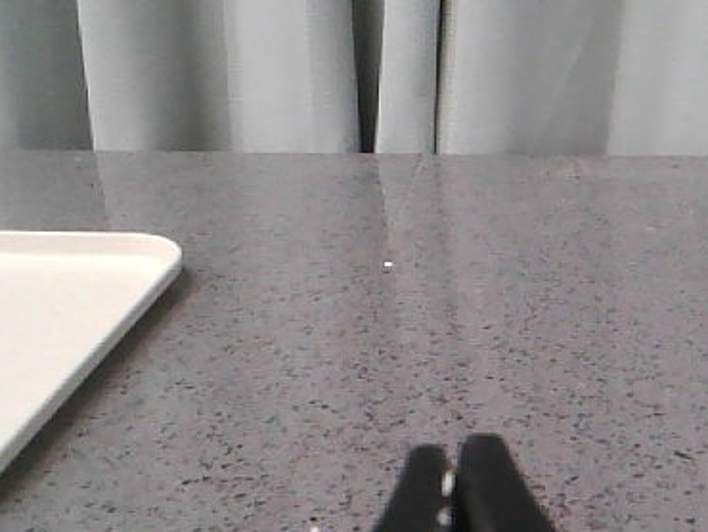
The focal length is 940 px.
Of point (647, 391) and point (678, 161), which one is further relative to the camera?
point (678, 161)

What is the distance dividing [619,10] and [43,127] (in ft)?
1.364

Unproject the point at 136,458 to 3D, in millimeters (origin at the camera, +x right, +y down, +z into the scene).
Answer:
(-68, 61, 311)

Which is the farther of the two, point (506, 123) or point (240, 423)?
point (506, 123)

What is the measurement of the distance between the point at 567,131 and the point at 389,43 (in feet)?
0.461

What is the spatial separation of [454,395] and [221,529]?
10.0 centimetres

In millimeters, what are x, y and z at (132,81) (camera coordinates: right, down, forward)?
(-148, -125, 656)

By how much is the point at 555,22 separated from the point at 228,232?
26.8 cm

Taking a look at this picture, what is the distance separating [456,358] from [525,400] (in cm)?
4.0

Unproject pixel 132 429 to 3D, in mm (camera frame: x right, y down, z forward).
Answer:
(-73, 55, 327)

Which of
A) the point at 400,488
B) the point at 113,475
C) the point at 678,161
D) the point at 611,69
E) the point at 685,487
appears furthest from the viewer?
the point at 611,69

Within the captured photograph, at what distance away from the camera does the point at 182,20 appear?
66.1 cm

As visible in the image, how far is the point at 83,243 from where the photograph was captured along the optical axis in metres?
0.468

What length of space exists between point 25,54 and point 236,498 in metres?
0.492

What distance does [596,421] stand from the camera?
31.4 centimetres

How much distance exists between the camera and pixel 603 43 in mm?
629

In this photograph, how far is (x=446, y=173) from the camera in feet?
1.936

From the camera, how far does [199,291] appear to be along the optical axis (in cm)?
43.4

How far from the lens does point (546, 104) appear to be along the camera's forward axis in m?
0.635

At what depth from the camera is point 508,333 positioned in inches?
14.92

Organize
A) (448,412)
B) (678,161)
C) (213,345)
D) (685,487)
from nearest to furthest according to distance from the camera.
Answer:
(685,487) < (448,412) < (213,345) < (678,161)

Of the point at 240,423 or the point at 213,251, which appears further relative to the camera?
the point at 213,251

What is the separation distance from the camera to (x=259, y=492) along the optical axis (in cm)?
28.9
